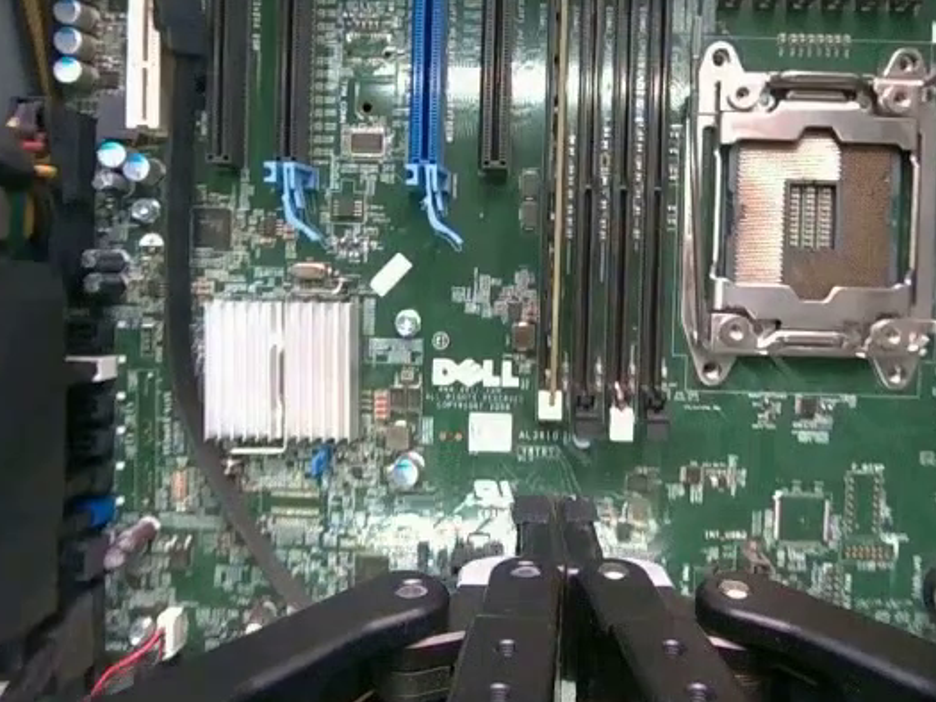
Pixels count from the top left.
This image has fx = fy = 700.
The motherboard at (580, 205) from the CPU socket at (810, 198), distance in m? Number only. 0.070
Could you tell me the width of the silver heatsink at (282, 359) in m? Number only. 0.046
